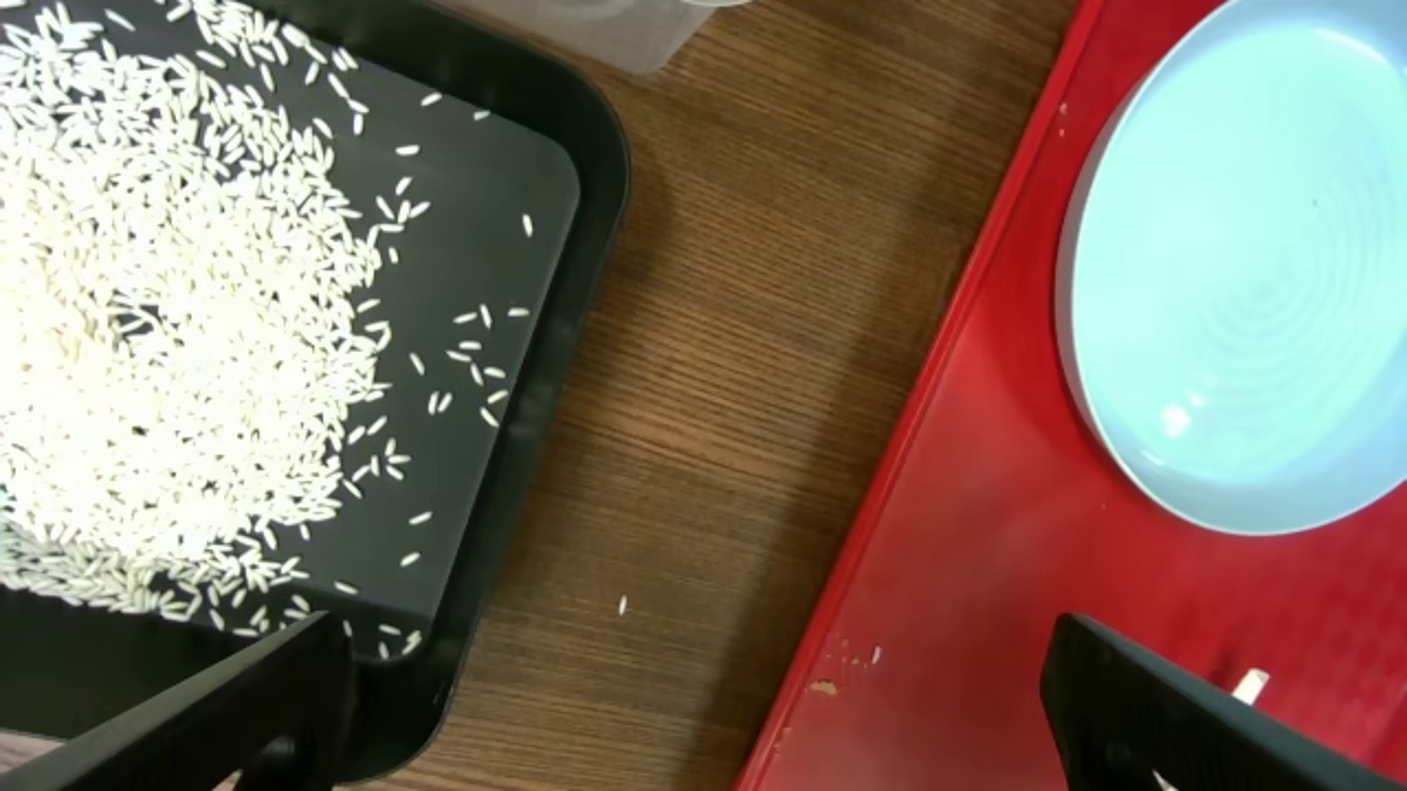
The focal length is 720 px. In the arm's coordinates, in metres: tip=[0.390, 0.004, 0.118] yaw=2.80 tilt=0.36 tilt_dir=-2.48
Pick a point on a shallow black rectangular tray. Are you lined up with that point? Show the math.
Shallow black rectangular tray: at (91, 660)
Going straight down, the gripper lands at: (621, 444)
Offset right in the picture ≈ -0.140 m
Offset up in the picture ≈ -0.051 m
Picture right, in the arm's axes = (cos(yaw), sin(yaw)) = (cos(2.80), sin(2.80)) = (-0.942, 0.335)
Picture up, in the arm's axes = (-sin(yaw), cos(yaw)) = (-0.335, -0.942)
Move = offset right * picture right + offset up * picture up = -0.140 * (-0.942, 0.335) + (-0.051) * (-0.335, -0.942) = (0.149, 0.001) m
New position = tip + move = (0.390, 0.004) + (0.149, 0.001) = (0.539, 0.005) m
Distance to move = sqrt(0.149^2 + 0.001^2) = 0.149 m
Lined up (within 0.02 m)? 0.149 >= 0.02, so no
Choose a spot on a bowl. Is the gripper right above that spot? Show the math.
Bowl: at (1234, 266)
Going straight down, the gripper lands at: (621, 444)
Offset right in the picture ≈ 0.212 m
Offset up in the picture ≈ 0.056 m
Picture right, in the arm's axes = (cos(yaw), sin(yaw)) = (cos(2.80), sin(2.80)) = (-0.942, 0.335)
Picture up, in the arm's axes = (-sin(yaw), cos(yaw)) = (-0.335, -0.942)
Move = offset right * picture right + offset up * picture up = 0.212 * (-0.942, 0.335) + 0.056 * (-0.335, -0.942) = (-0.218, 0.018) m
New position = tip + move = (0.390, 0.004) + (-0.218, 0.018) = (0.172, 0.022) m
Distance to move = sqrt((-0.218)^2 + 0.018^2) = 0.219 m
Lined up (within 0.02 m)? 0.219 >= 0.02, so no
